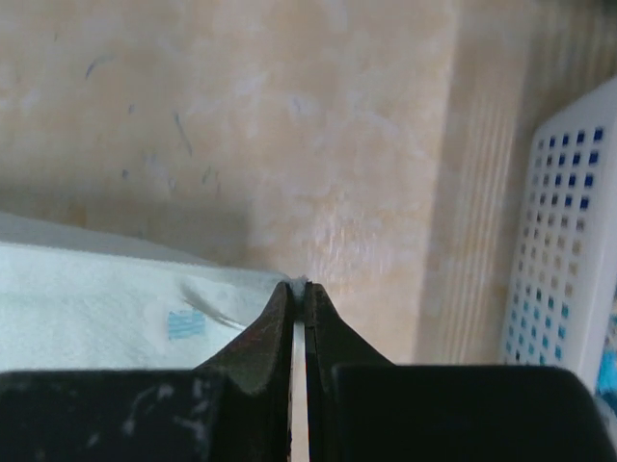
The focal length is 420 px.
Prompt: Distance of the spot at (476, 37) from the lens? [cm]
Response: 24.8 centimetres.

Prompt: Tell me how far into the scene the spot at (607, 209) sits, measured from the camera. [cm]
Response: 16.1 centimetres.

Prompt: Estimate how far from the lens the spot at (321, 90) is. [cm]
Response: 24.0 centimetres.

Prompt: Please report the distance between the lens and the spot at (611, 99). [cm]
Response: 18.4 centimetres.

